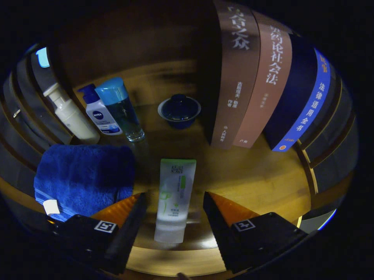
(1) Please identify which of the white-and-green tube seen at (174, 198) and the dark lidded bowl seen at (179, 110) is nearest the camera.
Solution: I'd say the white-and-green tube.
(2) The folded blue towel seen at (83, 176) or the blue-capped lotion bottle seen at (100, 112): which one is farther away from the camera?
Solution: The blue-capped lotion bottle is further.
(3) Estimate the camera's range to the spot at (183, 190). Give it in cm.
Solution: It's 16.3 cm away.
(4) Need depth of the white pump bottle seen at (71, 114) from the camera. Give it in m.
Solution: Depth: 0.152 m.
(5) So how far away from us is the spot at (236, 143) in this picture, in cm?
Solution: Roughly 20.6 cm from the viewpoint.
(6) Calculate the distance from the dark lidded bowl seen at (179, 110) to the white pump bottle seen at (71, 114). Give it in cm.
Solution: It's about 19.7 cm.
